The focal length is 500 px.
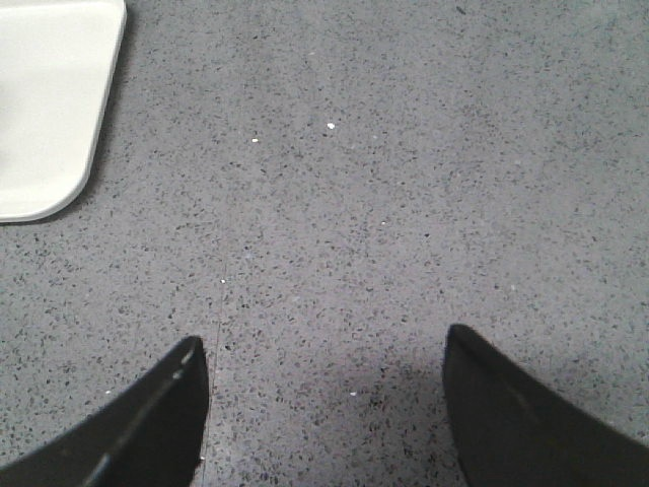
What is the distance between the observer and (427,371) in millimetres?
258

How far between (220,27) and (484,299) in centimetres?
28.7

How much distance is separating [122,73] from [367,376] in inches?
11.18

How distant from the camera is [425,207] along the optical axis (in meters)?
0.306

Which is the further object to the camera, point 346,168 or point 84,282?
point 346,168

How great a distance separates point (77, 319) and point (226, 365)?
90 millimetres

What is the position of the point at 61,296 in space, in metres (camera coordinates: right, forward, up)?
(-0.149, 0.288, -0.037)

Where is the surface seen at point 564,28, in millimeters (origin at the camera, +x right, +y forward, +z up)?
(182, 378, 152)

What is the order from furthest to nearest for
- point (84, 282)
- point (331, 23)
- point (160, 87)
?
point (331, 23) → point (160, 87) → point (84, 282)

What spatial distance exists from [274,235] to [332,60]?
15.3cm

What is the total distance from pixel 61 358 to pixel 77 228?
0.266 feet

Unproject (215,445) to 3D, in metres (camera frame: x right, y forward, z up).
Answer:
(-0.052, 0.245, -0.104)

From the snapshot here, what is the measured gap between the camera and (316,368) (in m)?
0.261

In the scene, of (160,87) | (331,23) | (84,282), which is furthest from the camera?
(331,23)

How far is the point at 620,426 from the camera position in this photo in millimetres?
241

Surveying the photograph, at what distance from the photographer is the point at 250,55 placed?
380 mm

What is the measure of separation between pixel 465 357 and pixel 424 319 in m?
0.177

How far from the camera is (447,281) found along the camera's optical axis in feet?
0.925

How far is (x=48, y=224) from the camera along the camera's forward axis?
313mm

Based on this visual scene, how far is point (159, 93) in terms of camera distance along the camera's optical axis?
0.364m

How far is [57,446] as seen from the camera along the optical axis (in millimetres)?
72

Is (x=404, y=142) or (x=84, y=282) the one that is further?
(x=404, y=142)

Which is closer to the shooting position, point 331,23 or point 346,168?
point 346,168
